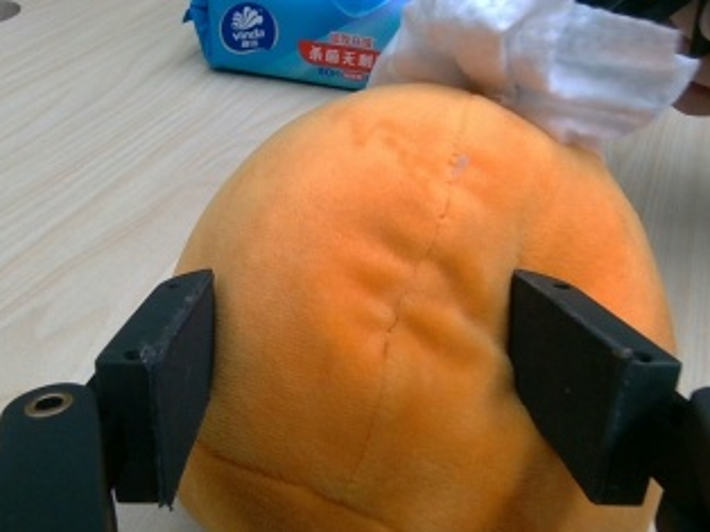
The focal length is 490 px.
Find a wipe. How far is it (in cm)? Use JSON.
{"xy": [584, 66], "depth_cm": 10.8}
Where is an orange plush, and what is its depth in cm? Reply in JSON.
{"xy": [367, 232], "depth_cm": 8.5}
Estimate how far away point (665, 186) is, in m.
0.257
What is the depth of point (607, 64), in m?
0.108
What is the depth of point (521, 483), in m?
0.080
